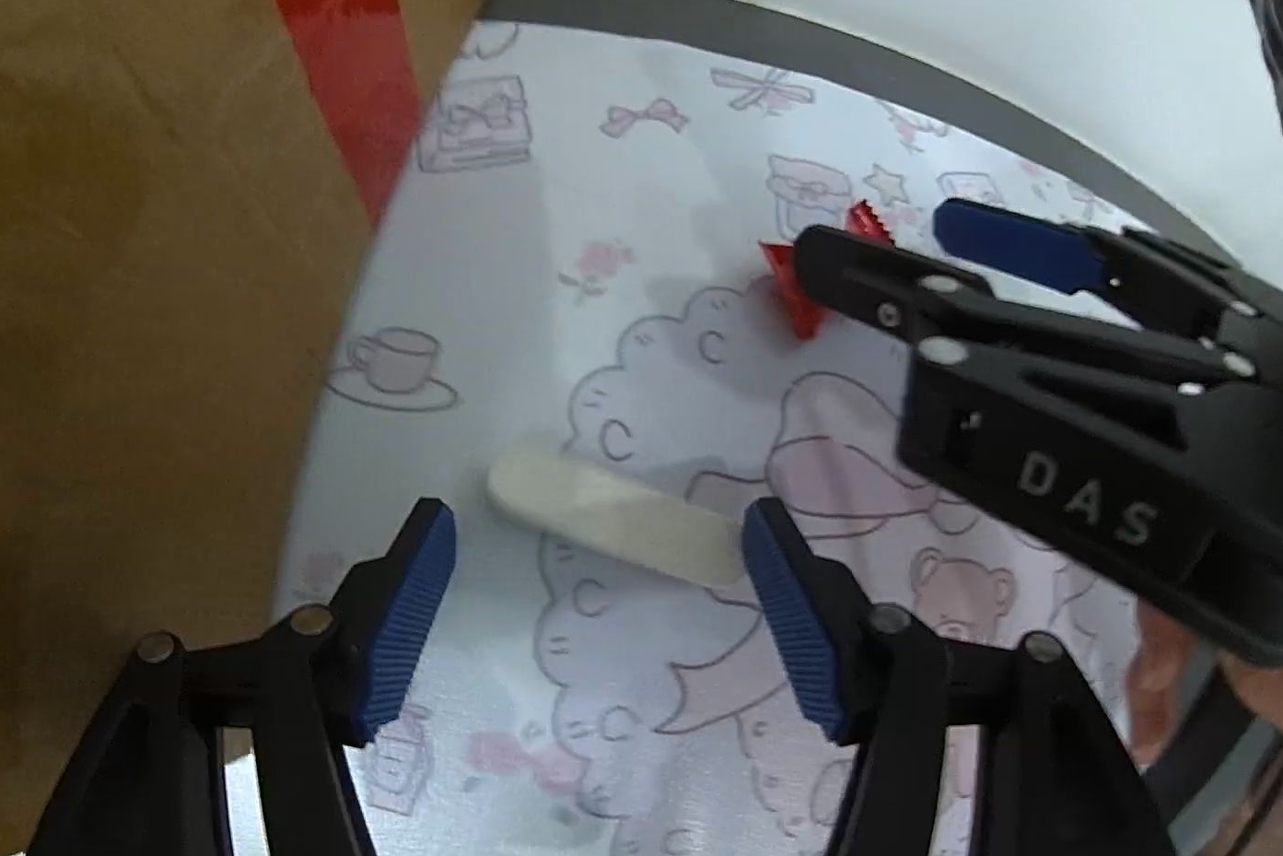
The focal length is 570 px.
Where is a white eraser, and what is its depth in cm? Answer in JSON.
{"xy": [568, 498], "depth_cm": 12.7}
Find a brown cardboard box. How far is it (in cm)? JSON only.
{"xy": [174, 157], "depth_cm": 6.1}
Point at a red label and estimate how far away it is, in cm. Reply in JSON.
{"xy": [344, 48], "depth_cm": 10.0}
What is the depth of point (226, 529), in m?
0.092
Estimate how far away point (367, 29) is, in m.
0.106
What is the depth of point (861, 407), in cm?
14.7
